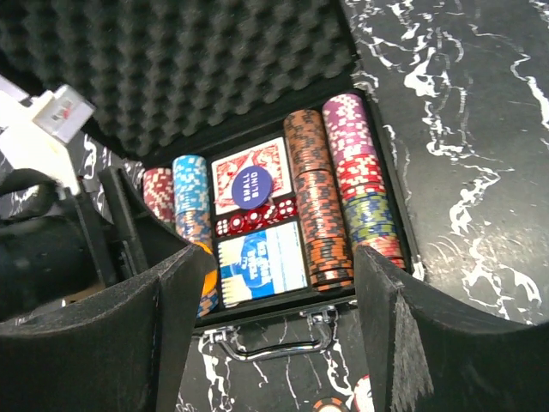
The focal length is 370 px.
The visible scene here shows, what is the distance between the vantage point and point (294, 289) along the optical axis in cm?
34.6

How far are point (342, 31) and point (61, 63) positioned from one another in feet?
0.849

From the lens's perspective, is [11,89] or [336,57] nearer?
[336,57]

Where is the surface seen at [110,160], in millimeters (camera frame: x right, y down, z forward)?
(-238, -66, 556)

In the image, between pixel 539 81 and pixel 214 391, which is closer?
pixel 539 81

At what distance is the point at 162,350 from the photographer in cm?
10.4

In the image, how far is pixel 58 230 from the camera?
0.786 feet

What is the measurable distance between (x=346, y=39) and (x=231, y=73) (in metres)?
0.116

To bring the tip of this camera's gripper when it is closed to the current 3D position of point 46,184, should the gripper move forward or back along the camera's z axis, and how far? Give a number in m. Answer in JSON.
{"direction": "forward", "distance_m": 0.102}

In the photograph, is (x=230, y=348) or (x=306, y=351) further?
(x=230, y=348)

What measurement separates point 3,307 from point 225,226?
215 millimetres

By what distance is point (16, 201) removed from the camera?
2.011 ft

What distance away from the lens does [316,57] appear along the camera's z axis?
1.175 ft

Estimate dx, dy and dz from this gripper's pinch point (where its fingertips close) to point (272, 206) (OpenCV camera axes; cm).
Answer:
(-0.3, -1.9, 23.1)

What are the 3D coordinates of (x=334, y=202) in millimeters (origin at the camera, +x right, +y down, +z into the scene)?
(56, -3, 343)

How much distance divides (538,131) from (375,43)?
194 millimetres

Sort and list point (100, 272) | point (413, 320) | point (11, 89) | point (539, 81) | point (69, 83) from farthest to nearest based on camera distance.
point (11, 89)
point (69, 83)
point (539, 81)
point (100, 272)
point (413, 320)

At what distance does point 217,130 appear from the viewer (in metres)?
0.425

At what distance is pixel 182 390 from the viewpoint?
0.400 m

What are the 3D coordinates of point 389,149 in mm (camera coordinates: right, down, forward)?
(107, -52, 338)

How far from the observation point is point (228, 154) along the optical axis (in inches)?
16.80

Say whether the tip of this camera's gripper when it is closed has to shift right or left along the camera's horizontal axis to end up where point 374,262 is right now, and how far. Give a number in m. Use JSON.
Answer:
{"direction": "right", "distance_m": 0.031}

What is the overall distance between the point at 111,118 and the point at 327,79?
9.27 inches

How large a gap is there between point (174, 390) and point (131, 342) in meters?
0.039

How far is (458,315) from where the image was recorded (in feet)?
0.242

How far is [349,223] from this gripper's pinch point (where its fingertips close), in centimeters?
18.8

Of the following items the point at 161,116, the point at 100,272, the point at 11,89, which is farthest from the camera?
the point at 11,89
